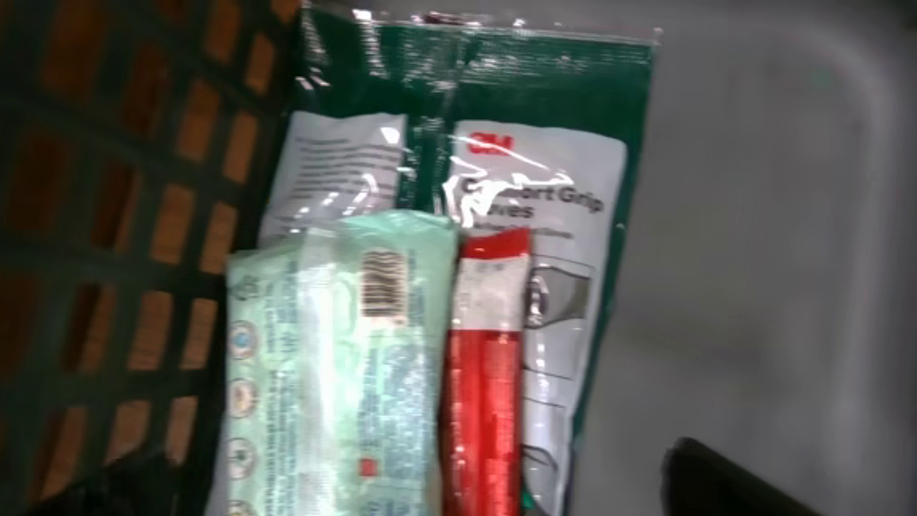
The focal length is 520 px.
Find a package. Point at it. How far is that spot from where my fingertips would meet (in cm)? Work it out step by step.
Where the fingertips would meet: at (418, 470), depth ≈ 9.5 cm
Package: at (479, 429), depth ≈ 16.2 cm
Forward = object depth - fingertip depth = 16.2 - 9.5 = 6.7 cm
Right of the fingertips ≈ 1.9 cm
Down from the fingertips ≈ 1.1 cm
Distance = √(forward² + right² + down²) = √(6.7² + 1.9² + 1.1²) = 7.1 cm
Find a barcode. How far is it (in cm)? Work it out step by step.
Pixel: (384, 263)
Edges: (384, 250), (384, 317)
Apparent span = 317 - 250 = 67 px
Physical span ≈ 2.2 cm
Distance = focal length · physical span / apparent span = 520 · 2.2 / 67 = 17.1 cm
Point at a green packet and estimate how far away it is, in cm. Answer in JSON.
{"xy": [323, 507], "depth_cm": 15.9}
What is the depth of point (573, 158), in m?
0.18
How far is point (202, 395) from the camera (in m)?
0.19
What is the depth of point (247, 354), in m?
0.17
